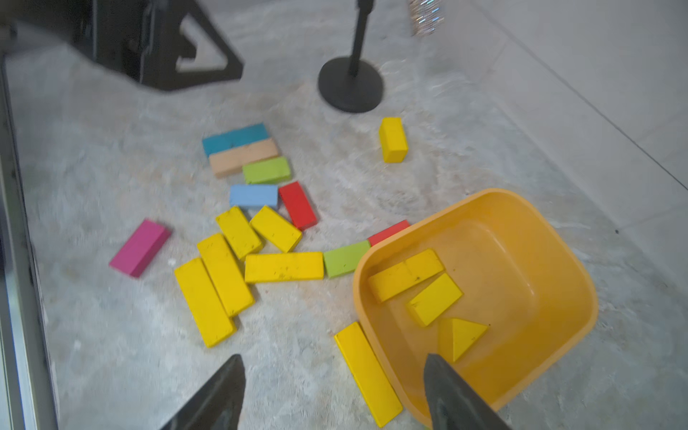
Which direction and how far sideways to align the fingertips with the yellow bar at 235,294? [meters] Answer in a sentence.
The left/right gap between the gripper fingers and the yellow bar at 235,294 measures 0.112m to the left.
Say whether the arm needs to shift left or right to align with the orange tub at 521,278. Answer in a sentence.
The side of the gripper that the orange tub at 521,278 is on is the right.
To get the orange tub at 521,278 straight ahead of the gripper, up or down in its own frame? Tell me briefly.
It's down in the gripper's frame.
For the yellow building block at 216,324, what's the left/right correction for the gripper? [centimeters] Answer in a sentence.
Taken left-right from the claw, the yellow building block at 216,324 is located 12.7cm to the left.
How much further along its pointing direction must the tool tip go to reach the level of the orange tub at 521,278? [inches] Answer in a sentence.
The gripper's remaining advance to be level with the orange tub at 521,278 is 7.5in.
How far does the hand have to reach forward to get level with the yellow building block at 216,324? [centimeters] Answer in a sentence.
The axial distance from the jaws to the yellow building block at 216,324 is 12.3cm.
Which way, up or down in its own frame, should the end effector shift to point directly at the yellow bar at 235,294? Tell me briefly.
You'd move down.
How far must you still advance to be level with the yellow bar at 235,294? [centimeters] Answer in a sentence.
Ignoring sideways offset, the yellow bar at 235,294 is ahead of the fingertips along the approach axis by 14.7cm.
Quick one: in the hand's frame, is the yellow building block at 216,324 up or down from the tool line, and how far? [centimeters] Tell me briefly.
You'd move 11.3cm down.
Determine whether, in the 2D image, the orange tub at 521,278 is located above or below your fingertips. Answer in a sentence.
The orange tub at 521,278 appears above the fingertips in the 2D image.
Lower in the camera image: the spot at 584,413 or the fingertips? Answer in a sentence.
The spot at 584,413 is lower in the camera image.
